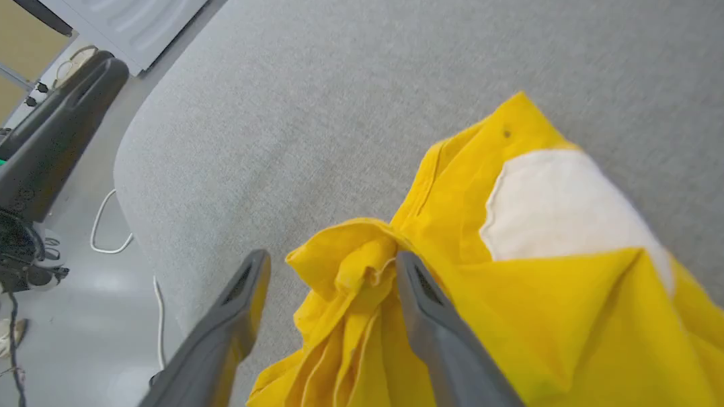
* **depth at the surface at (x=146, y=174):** 28.9 cm.
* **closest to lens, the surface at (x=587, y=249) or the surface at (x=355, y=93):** The surface at (x=587, y=249).
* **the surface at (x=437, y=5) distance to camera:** 23.8 cm.
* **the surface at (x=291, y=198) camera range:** 21.5 cm.
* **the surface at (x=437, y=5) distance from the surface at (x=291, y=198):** 16.8 cm.
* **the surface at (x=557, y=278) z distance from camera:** 12.6 cm.
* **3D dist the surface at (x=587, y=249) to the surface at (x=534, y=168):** 3.7 cm.
